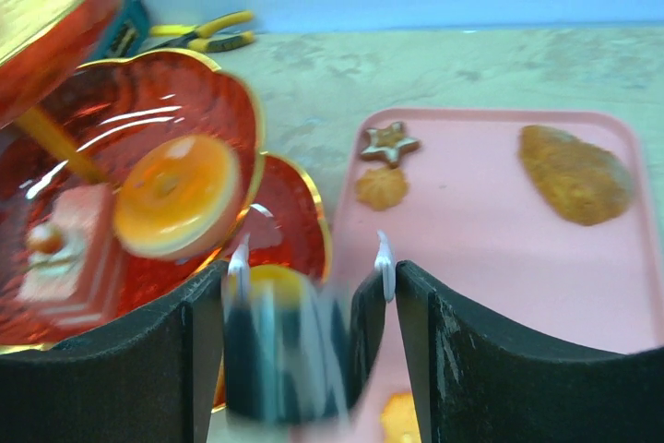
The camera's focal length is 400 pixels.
<question>Would the pink tray near column 569, row 277 have to shift to the right or to the left to be centred horizontally in the shot?</question>
<answer>left</answer>
<question>On screen, must the pink tray near column 569, row 277 move down or up to reach the orange pastry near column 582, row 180?</question>
<answer>up</answer>
<question>To come in line with the gripper, should the orange pastry be moved right or left in this photo?</question>
<answer>left</answer>
